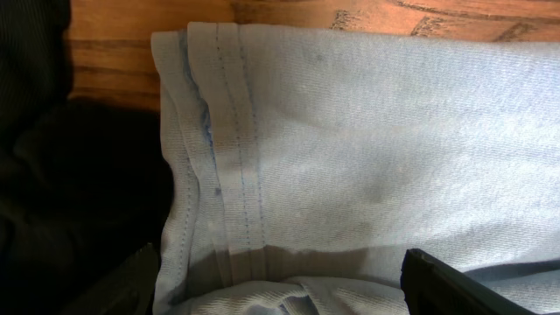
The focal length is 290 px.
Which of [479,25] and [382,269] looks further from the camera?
[382,269]

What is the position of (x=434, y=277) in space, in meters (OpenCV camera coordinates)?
(0.041, 0.032, 0.076)

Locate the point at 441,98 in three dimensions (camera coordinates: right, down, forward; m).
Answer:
(0.058, -0.022, 0.102)

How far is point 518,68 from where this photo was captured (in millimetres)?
98

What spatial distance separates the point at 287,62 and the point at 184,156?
5.1 centimetres

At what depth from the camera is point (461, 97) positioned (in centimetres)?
10.2

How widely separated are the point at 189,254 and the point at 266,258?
0.104 ft

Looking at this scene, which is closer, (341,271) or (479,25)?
(479,25)

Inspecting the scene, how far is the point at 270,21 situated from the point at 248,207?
0.227 feet

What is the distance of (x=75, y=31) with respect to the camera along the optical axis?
0.335 ft

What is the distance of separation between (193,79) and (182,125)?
0.017 metres

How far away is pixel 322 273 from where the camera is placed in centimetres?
12.1

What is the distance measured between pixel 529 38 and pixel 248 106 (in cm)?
10.1

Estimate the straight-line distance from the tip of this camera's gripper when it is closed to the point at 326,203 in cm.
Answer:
3.0

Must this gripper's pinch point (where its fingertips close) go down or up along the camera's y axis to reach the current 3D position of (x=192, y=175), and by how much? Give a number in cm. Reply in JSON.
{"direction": "up", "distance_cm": 2.7}

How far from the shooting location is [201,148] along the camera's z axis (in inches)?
4.13

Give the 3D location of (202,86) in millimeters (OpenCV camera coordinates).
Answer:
(-28, -25, 100)

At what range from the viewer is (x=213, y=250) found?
11.9 centimetres

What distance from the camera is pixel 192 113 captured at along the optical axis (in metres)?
0.103

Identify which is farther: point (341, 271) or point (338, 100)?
point (341, 271)

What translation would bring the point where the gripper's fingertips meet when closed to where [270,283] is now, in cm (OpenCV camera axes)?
(-0.3, 1.8, 2.2)

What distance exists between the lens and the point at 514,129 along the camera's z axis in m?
0.105

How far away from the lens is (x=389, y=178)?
0.110 metres

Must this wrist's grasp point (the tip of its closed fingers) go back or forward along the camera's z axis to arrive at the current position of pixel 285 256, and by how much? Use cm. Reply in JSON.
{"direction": "forward", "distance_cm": 2.4}

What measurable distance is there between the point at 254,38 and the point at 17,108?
80 millimetres
